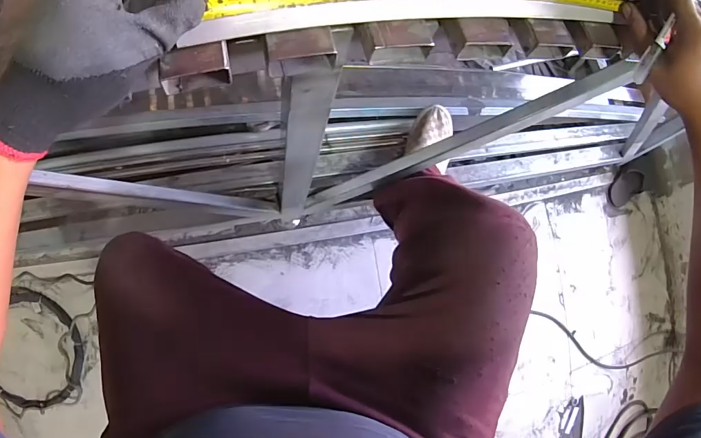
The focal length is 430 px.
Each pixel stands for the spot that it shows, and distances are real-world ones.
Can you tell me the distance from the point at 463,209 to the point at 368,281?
64.2 centimetres

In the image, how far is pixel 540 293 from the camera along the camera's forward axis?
4.050 feet

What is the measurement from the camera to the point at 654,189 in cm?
136.2

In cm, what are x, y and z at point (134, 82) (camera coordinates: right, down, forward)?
(-12.7, -8.3, 22.3)

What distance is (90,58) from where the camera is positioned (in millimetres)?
192

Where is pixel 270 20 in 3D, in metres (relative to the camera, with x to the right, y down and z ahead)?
(-0.050, -0.136, 0.266)

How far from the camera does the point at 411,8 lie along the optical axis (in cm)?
28.8

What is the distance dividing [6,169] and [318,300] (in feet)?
3.041

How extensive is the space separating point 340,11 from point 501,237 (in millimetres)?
303

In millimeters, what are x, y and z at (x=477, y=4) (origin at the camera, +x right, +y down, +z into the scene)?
(110, -166, 300)

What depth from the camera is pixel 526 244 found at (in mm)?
470

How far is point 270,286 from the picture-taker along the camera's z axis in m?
1.090

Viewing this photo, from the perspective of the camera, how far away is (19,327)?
3.020 ft

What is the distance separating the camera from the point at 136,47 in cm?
21.2

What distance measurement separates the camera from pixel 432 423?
44.5cm
